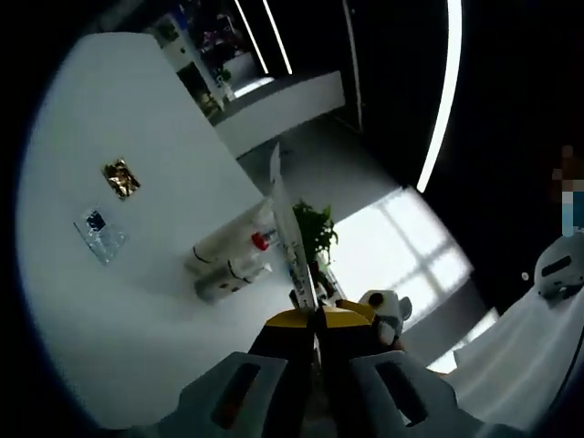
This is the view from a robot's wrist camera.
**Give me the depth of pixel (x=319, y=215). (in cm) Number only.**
117

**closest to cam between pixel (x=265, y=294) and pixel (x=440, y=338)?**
pixel (x=265, y=294)

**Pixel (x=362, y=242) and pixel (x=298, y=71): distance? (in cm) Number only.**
285

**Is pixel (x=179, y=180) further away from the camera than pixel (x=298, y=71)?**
no

